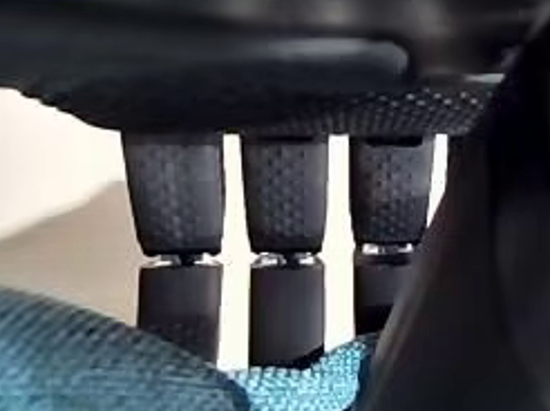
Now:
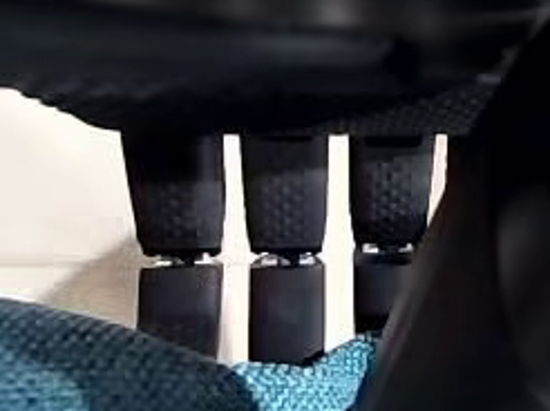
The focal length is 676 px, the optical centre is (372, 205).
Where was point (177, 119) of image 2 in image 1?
on the gripper
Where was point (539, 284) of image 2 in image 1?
on the gripper
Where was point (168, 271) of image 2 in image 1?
on the gripper
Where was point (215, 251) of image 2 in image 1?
on the gripper
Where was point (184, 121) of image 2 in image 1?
on the gripper
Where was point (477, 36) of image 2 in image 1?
on the gripper
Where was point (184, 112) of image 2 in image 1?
on the gripper
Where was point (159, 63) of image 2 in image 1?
on the gripper
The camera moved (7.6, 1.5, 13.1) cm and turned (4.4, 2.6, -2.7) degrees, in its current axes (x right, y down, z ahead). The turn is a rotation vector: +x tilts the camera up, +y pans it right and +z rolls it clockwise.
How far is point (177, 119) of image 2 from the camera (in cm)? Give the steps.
Same point in image 1: it moves with the camera, so can't triangulate
Depth: about 8.8 cm
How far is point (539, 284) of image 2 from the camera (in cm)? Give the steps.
Same point in image 1: it moves with the camera, so can't triangulate
Depth: about 6.7 cm
